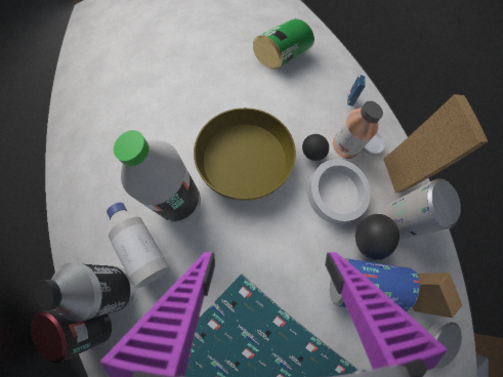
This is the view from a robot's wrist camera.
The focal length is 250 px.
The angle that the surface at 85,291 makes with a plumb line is 35 degrees.
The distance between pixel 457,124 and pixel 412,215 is 5.3 inches.
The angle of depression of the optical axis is 72 degrees.
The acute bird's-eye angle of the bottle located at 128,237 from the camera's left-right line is 54 degrees.
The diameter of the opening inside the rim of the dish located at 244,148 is 5.5 inches.
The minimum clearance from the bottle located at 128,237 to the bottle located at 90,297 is 0.5 inches.
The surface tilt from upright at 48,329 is 90 degrees.
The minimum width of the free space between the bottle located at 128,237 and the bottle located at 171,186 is 0.9 inches.
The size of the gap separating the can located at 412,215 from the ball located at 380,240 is 0.2 inches.
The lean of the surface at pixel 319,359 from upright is 90 degrees.
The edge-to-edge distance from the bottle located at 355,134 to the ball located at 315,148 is 0.8 inches.
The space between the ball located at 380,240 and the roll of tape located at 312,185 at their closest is 0.3 inches.
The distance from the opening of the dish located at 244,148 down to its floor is 1.3 inches.
